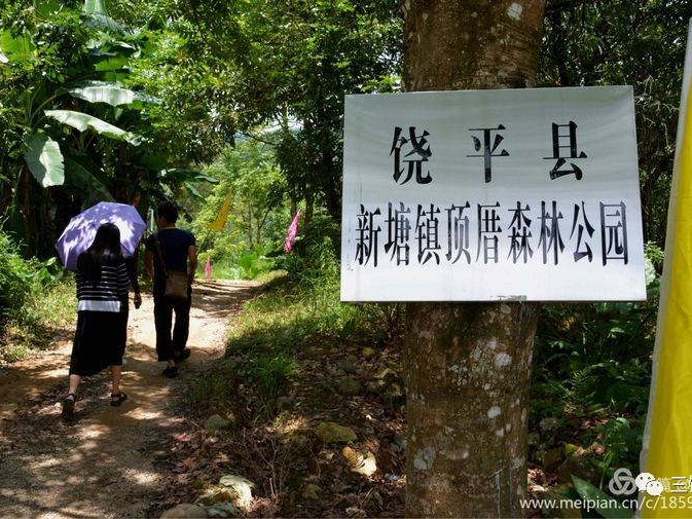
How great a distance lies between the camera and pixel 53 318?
779 cm

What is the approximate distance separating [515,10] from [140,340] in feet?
21.3

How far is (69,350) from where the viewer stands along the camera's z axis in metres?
7.05

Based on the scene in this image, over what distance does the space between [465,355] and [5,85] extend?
6.98m

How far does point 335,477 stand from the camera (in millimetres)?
4082

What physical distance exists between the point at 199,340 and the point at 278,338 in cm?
169

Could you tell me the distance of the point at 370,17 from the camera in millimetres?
7445

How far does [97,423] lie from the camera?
16.2 ft

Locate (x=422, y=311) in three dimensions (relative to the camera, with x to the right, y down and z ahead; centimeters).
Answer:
(28, 19, 231)

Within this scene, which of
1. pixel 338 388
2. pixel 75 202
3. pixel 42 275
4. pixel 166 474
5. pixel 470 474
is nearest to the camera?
pixel 470 474

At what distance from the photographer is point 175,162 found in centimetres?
1394

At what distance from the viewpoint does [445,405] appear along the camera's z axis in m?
2.22

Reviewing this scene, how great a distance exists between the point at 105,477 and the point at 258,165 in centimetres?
1648

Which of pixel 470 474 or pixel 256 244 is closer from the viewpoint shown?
pixel 470 474

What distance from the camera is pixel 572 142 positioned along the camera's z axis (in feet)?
7.61

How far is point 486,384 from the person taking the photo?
86.6 inches

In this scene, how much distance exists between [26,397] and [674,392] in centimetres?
518

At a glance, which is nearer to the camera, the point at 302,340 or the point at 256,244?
the point at 302,340

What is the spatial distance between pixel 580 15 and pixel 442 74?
4.55 m

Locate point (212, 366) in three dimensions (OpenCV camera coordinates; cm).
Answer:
(-134, 107, 641)

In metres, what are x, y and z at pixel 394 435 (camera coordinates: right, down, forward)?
(0.36, 1.33, 4.81)

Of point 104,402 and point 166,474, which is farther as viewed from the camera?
point 104,402

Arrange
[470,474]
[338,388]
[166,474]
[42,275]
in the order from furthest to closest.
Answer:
[42,275] → [338,388] → [166,474] → [470,474]
